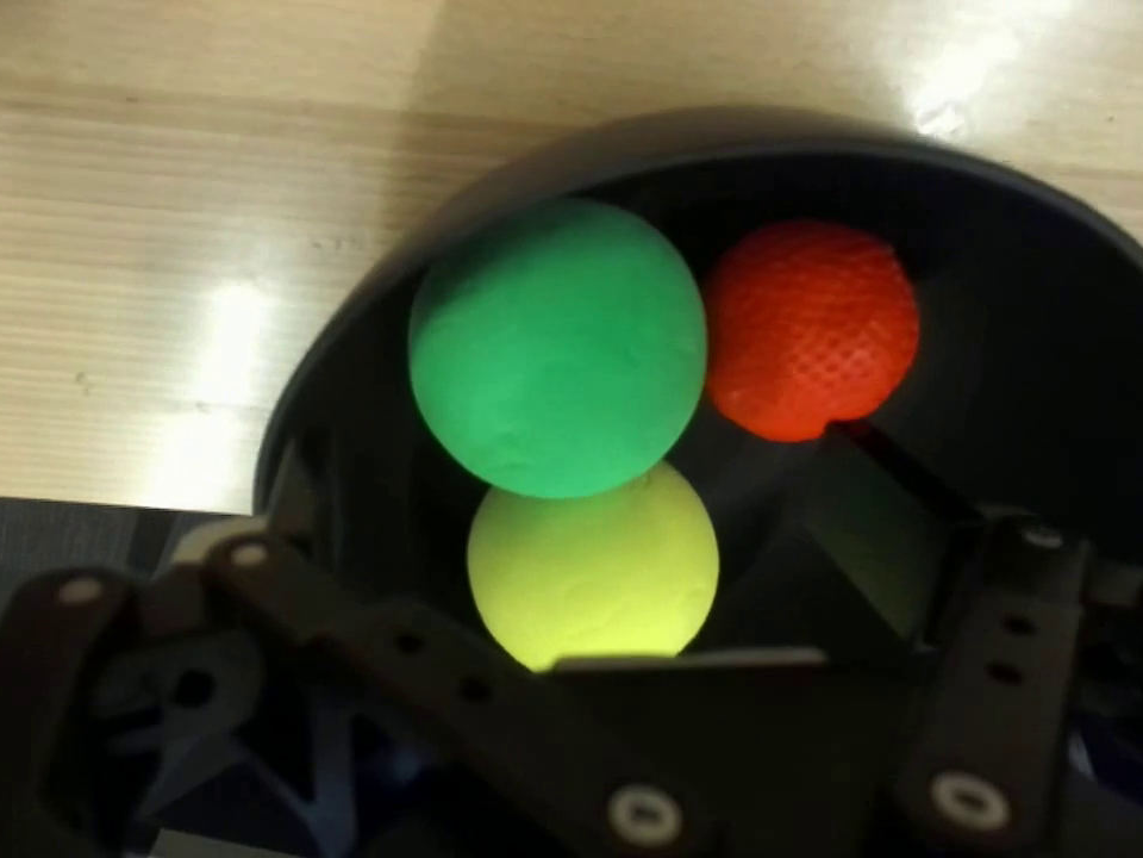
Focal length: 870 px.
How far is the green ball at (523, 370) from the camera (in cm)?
15.2
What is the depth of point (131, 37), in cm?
17.4
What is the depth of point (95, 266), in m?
0.207
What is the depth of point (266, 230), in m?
0.199
